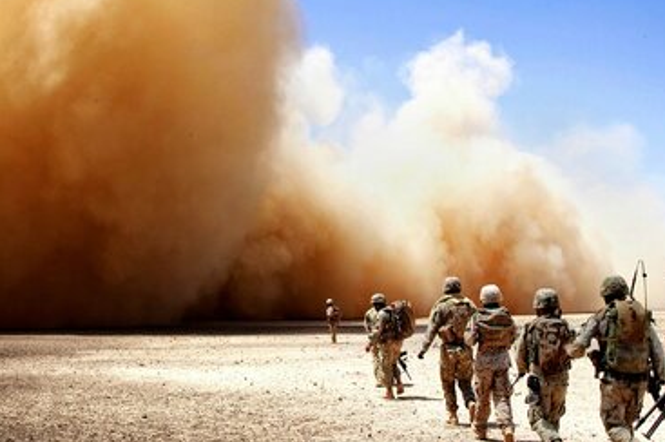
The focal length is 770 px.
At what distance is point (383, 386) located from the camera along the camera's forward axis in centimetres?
1332

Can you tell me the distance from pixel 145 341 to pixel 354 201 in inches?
972

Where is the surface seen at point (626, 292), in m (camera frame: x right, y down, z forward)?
(2.60, 0.64, 6.78)

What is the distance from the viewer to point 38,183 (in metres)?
35.2

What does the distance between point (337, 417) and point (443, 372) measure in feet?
5.30

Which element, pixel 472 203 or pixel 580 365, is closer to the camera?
pixel 580 365

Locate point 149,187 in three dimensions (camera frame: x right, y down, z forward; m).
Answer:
(-8.27, -1.50, 34.93)

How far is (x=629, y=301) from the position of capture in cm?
663

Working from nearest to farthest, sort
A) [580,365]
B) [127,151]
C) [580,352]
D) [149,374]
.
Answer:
[580,352] < [149,374] < [580,365] < [127,151]

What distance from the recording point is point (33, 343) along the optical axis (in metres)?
23.0

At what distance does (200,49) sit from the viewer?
119ft

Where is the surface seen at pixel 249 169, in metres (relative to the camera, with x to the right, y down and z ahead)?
(-4.10, -2.52, 38.02)

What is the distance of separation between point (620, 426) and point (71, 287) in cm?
3276

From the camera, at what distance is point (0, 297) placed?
1361 inches

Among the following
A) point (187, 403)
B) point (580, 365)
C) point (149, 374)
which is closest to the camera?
point (187, 403)

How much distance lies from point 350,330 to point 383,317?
63.3 ft

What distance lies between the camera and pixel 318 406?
433 inches

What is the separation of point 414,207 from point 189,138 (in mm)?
21226

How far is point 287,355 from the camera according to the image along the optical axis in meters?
19.6

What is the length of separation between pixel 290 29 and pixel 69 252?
15.2m

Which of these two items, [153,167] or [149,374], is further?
[153,167]

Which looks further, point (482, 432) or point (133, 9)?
point (133, 9)

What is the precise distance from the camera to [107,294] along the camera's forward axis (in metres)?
36.2
